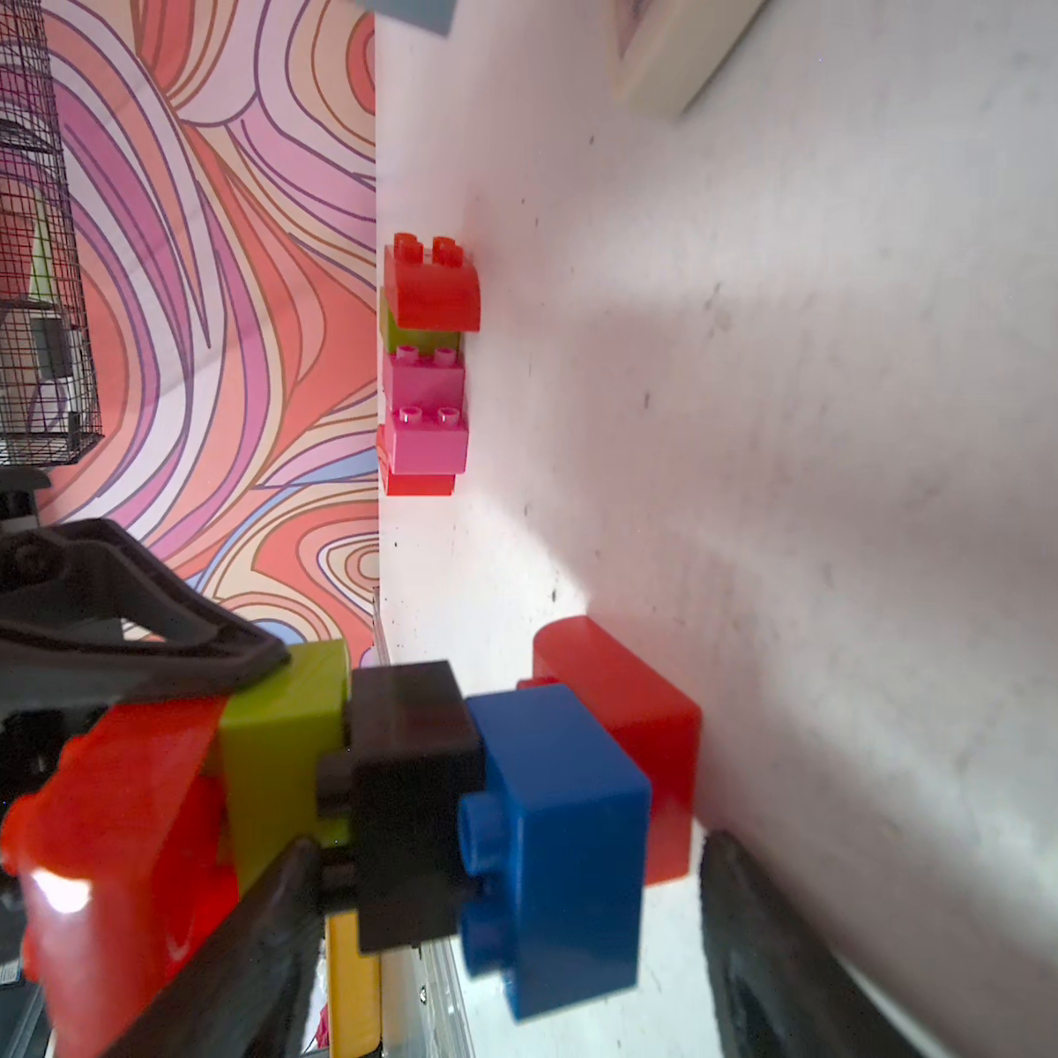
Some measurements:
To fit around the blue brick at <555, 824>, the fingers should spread 2.6 cm.
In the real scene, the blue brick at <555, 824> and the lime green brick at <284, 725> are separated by 4.7 cm, point to point.
